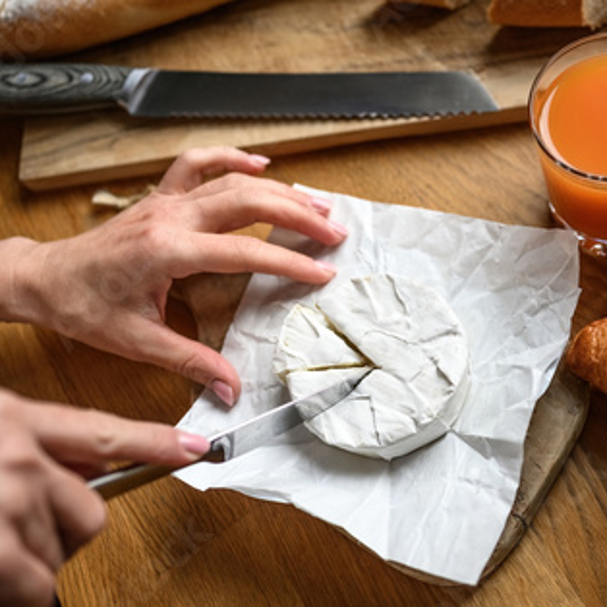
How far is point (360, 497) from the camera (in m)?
0.541
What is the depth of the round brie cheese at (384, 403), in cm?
53.2
